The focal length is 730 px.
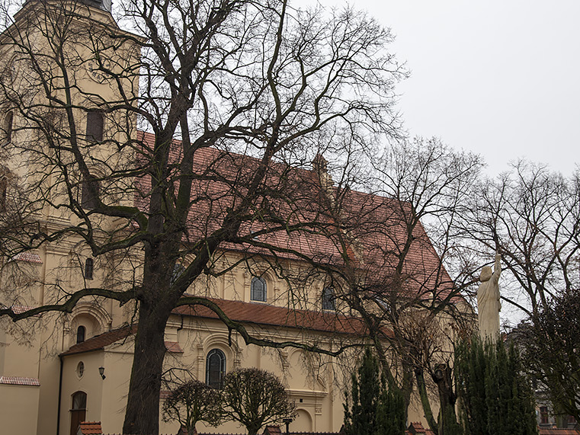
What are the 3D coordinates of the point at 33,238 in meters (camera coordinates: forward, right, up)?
(19.46, -6.85, -0.54)

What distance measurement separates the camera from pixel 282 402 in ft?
74.1

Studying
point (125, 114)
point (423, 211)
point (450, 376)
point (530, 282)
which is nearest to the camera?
point (450, 376)

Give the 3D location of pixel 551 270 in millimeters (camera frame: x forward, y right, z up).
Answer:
(31514, 11314, -2258)

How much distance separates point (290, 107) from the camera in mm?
20091

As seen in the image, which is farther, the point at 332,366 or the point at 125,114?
the point at 332,366

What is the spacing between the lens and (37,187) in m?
19.9

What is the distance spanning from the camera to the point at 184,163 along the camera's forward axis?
770 inches

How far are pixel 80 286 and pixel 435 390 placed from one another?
17129 millimetres

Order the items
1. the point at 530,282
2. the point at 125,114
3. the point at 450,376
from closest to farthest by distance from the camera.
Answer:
the point at 450,376, the point at 125,114, the point at 530,282

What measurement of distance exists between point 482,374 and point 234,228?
829 centimetres

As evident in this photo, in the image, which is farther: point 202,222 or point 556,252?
point 556,252

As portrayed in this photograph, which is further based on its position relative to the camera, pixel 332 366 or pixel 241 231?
pixel 332 366

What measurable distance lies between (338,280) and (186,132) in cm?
607

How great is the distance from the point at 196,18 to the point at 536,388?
13.6m

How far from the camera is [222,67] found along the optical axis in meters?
20.4

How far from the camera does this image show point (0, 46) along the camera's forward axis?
21.7 m

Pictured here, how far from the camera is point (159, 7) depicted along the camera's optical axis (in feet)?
68.1

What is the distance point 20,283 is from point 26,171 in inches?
534

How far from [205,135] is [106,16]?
13.8 meters

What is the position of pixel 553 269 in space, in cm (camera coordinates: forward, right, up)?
(3179, 1152, -224)

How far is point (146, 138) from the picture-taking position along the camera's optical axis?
29.9 m

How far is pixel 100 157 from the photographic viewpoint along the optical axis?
33.1m
